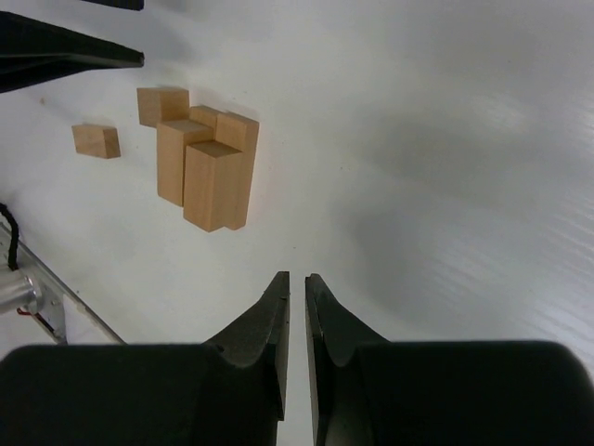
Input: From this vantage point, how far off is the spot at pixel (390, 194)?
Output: Approximately 197 mm
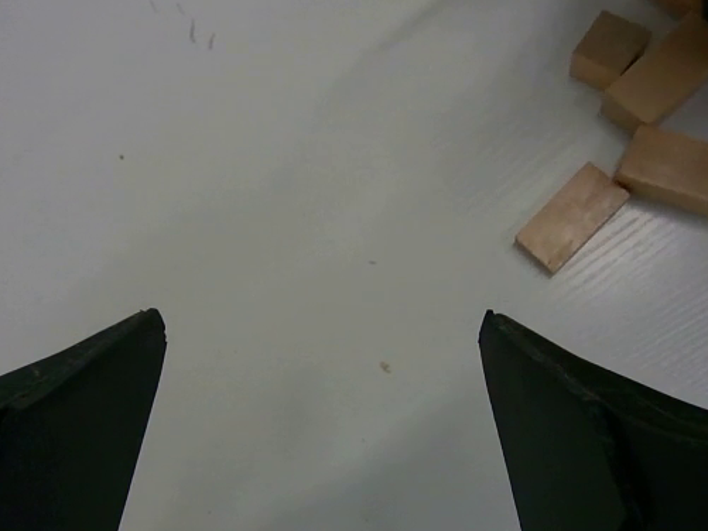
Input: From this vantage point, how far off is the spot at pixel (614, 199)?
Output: Approximately 253 mm
